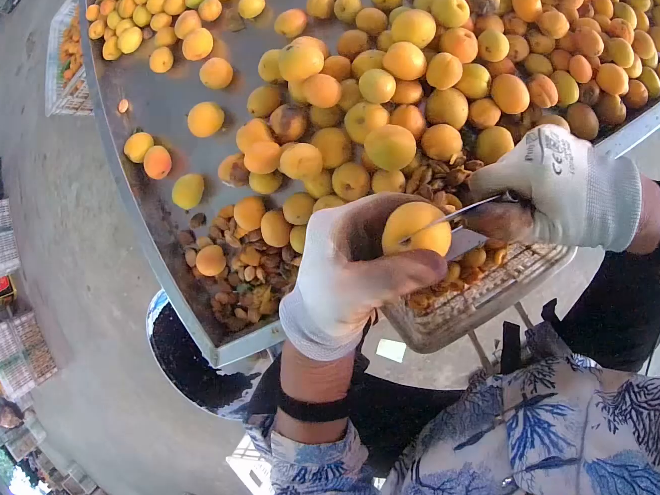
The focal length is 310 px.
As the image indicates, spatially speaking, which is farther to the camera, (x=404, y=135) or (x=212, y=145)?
(x=212, y=145)

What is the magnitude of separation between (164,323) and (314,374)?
499 mm

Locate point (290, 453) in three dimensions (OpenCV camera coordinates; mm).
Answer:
(-40, 195, 242)

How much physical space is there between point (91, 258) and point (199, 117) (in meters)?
1.16

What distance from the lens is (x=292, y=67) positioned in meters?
0.26

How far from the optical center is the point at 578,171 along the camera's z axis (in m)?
0.14

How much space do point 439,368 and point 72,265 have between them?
1.61 metres

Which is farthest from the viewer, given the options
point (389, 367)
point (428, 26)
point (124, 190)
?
point (389, 367)

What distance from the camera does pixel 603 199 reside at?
134mm

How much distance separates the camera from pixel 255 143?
0.31 metres

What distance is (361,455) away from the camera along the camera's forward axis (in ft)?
0.93

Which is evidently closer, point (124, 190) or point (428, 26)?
point (428, 26)

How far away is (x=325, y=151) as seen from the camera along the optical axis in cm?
29.5

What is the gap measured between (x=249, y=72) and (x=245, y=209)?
185 millimetres

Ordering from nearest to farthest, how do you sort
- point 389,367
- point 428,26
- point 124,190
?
point 428,26 < point 124,190 < point 389,367

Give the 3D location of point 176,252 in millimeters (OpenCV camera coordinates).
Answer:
(-221, 9, 403)

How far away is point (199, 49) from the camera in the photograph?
12.42 inches

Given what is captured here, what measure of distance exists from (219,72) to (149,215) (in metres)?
0.21

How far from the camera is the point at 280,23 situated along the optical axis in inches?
11.39

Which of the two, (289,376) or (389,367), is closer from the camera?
(289,376)

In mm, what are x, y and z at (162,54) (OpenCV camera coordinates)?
(-249, -272, 329)

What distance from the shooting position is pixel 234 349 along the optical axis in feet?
1.20

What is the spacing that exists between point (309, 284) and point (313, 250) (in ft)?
0.07
